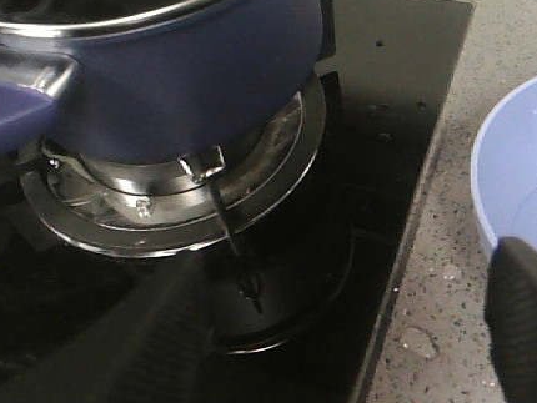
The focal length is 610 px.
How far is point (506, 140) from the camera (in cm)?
28.9
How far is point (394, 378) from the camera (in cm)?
27.2
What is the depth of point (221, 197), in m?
0.312
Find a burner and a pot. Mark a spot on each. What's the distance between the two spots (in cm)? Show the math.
Burner: at (114, 208), depth: about 32.2 cm
Pot: at (98, 55), depth: about 21.5 cm
Gap in the image plane: about 7.8 cm
Depth gap = 32.2 - 21.5 = 10.7 cm
Straight-line distance = sqrt(gap in the image plane^2 + depth gap^2) = sqrt(7.8^2 + 10.7^2) = 13.2 cm
